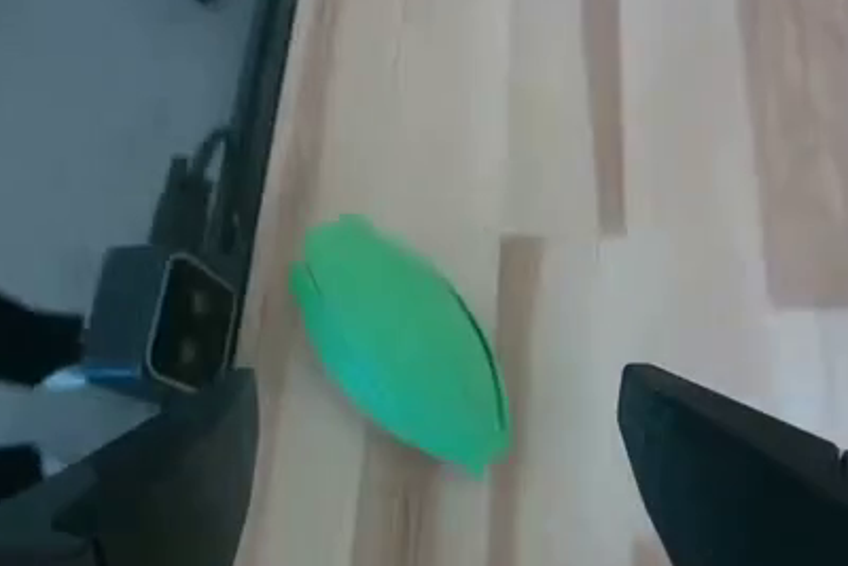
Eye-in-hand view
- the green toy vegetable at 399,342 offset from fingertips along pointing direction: 9.2 centimeters.
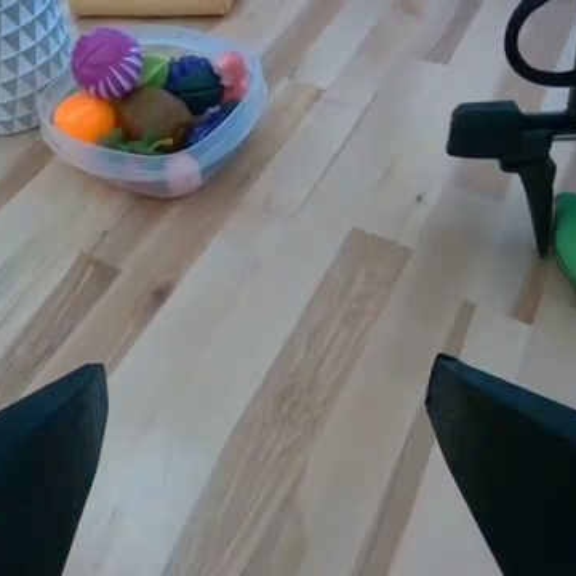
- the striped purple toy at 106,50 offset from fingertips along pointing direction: 33.6 centimeters.
